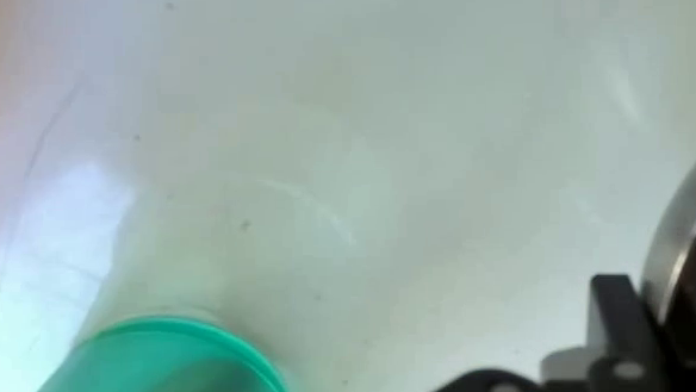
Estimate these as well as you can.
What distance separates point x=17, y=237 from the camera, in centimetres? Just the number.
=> 22.5
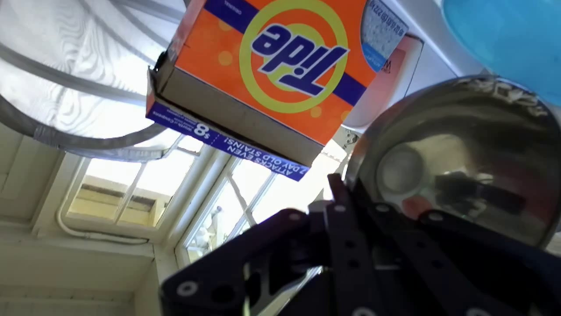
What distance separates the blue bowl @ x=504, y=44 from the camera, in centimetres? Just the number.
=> 19.4
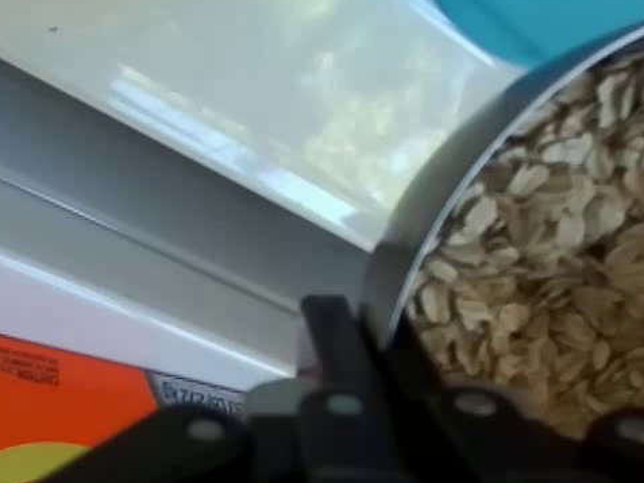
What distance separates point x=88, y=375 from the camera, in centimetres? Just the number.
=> 36.3
